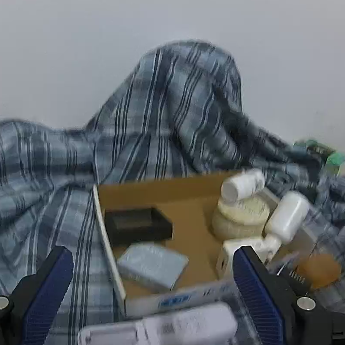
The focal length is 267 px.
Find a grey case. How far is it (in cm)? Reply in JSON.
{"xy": [151, 265], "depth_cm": 26.2}
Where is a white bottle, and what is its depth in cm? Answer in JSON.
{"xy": [286, 215], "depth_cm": 28.7}
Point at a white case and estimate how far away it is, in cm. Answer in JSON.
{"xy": [158, 332], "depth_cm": 19.9}
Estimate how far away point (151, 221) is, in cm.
32.0
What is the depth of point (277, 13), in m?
0.463
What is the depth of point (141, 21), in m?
0.437
